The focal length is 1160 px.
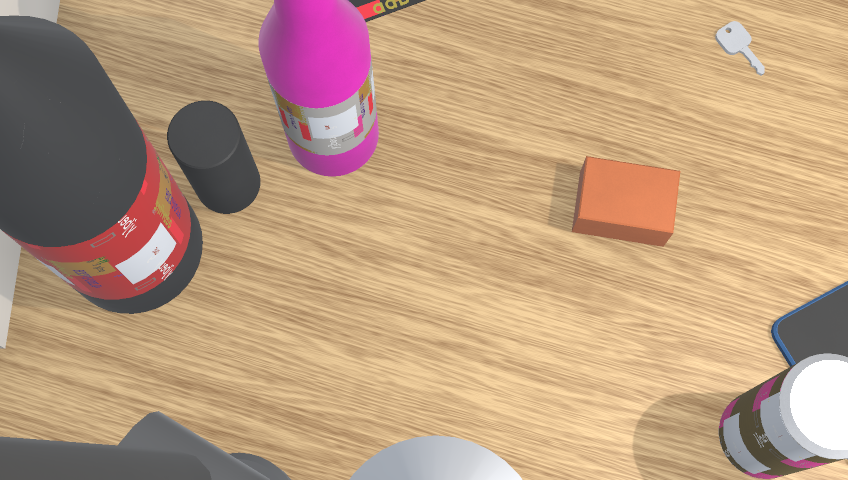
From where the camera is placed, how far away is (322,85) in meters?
0.62

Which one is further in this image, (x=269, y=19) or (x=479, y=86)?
(x=479, y=86)

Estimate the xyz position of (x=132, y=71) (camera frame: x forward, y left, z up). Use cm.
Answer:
(77.4, 19.4, 11.2)

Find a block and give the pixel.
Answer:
(626, 201)

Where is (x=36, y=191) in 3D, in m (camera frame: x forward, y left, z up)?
(0.506, 0.169, 0.021)

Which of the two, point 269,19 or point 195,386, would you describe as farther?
point 195,386

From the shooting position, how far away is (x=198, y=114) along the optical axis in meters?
0.67

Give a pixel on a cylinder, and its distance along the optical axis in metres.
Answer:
(214, 156), 0.664 metres

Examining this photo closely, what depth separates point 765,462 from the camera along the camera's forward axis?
64.6cm

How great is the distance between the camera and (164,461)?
17.26 inches

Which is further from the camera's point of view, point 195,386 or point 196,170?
point 195,386

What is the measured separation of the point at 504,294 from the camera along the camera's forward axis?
732 millimetres

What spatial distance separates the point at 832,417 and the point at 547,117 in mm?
280

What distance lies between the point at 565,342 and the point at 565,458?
71 mm

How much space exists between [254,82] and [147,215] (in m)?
0.19

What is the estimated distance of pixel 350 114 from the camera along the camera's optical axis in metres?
0.67

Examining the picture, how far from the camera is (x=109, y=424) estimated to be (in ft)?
2.33

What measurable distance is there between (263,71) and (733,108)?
312 mm

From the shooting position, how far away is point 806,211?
747 mm
